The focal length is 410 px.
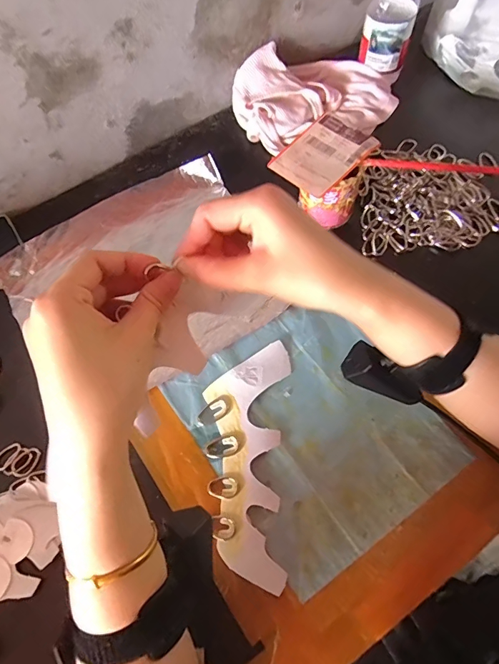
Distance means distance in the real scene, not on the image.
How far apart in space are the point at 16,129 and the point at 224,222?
1.180 feet

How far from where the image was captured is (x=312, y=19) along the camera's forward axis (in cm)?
57.7

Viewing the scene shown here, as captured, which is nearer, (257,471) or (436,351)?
(436,351)

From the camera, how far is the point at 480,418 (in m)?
0.329

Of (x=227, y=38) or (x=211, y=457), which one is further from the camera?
(x=227, y=38)

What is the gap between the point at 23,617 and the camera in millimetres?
350

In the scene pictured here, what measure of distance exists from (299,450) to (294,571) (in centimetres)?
10.1

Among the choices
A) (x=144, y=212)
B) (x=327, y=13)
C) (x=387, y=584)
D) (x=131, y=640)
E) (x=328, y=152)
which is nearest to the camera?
(x=131, y=640)

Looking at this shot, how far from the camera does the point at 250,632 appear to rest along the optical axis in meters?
0.338

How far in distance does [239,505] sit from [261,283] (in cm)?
22.2

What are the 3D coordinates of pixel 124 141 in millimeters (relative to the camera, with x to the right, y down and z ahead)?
(-169, -256, 556)

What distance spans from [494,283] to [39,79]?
0.553 m

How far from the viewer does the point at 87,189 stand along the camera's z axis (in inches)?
21.54

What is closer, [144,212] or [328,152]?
[328,152]

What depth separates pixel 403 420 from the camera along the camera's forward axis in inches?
15.83

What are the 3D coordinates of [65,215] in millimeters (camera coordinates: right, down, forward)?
(-232, -146, 520)

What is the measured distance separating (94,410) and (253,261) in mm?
124

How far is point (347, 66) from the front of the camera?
0.586 metres

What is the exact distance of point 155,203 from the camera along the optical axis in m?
0.521

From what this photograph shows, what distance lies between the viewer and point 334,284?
254mm

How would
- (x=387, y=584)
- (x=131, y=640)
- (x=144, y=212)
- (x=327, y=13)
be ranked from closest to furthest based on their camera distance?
(x=131, y=640)
(x=387, y=584)
(x=144, y=212)
(x=327, y=13)

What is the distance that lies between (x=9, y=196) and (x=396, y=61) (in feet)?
1.774

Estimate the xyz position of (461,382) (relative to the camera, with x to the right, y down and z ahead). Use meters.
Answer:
(0.152, 0.036, 0.297)
